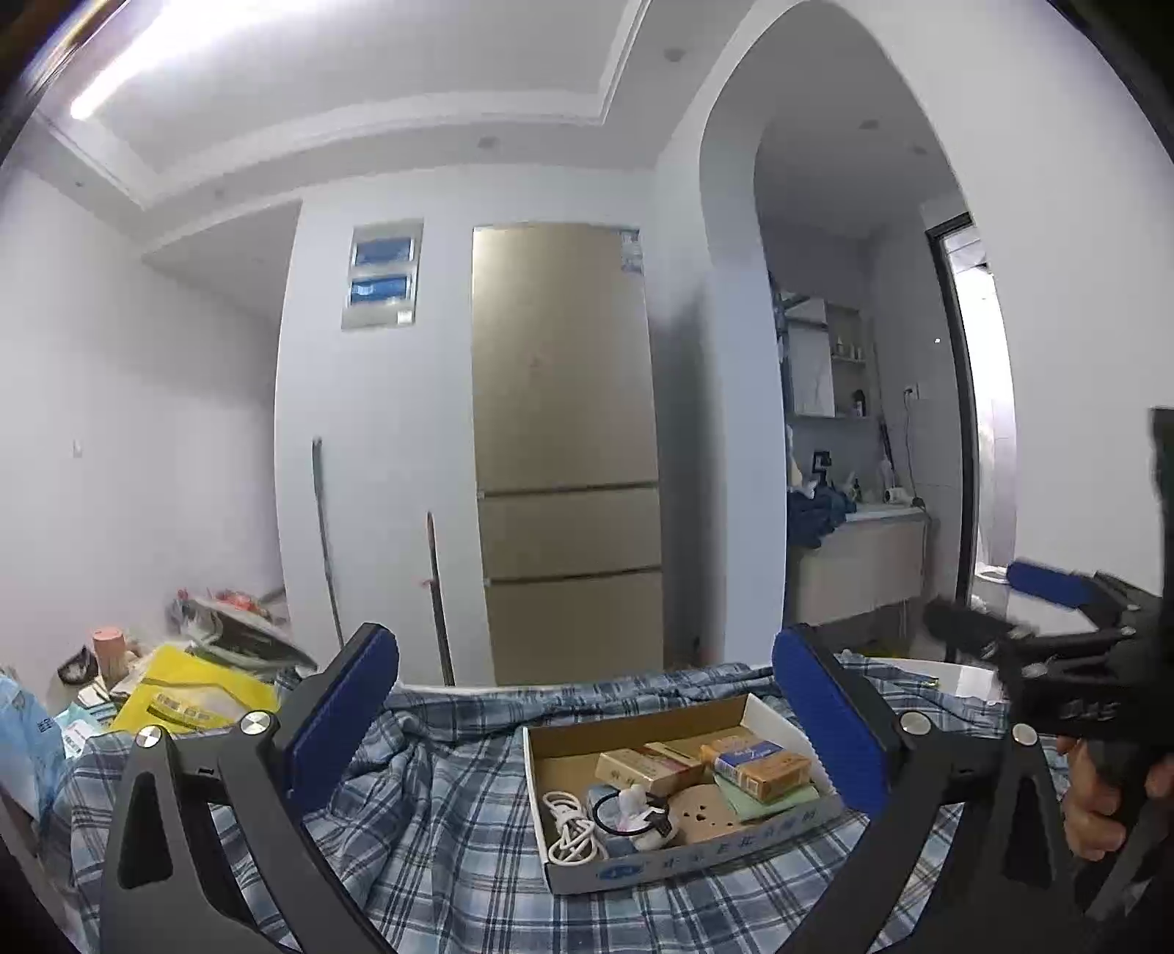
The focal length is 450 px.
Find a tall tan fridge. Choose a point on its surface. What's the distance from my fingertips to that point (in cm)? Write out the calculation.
Where the fingertips would meet: at (585, 612), depth: about 13.1 cm
Tall tan fridge: at (564, 425), depth: about 125.8 cm
Forward = object depth - fingertip depth = 125.8 - 13.1 = 112.7 cm
Right of the fingertips: about -6.2 cm
Down from the fingertips: about -22.9 cm
Total distance = sqrt(forward^2 + right^2 + down^2) = sqrt(112.7^2 + (-6.2)^2 + (-22.9)^2) = 115.2 cm
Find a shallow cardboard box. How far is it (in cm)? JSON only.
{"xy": [560, 753], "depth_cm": 39.1}
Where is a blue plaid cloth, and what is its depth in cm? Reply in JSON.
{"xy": [425, 833], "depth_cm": 26.6}
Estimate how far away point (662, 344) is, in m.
1.825
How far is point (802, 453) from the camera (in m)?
1.891
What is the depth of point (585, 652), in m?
1.296
